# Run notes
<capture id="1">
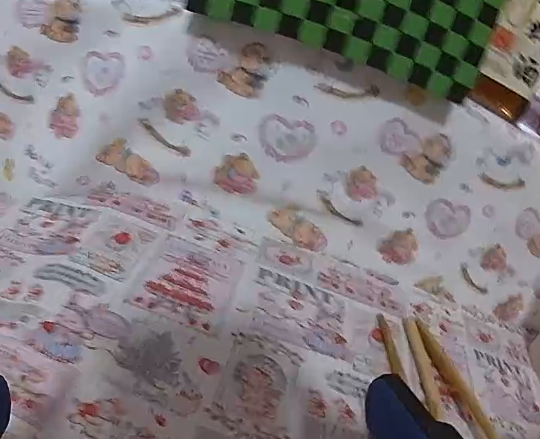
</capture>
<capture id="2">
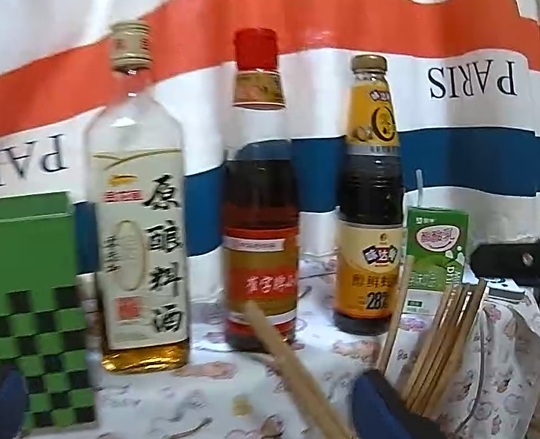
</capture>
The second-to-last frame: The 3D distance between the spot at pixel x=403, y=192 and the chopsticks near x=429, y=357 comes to 11.2 centimetres.
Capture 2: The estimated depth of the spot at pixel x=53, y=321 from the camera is 20.2 centimetres.
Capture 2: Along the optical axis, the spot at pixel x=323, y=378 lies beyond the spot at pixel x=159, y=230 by 4.9 centimetres.
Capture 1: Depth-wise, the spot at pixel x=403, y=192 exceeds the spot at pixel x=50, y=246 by 5.1 centimetres.
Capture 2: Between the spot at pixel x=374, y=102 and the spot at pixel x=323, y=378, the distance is 23.0 centimetres.
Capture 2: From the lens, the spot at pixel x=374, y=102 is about 34.3 centimetres away.
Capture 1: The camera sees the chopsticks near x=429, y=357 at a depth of 26.0 centimetres.
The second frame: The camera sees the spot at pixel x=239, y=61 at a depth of 31.2 centimetres.
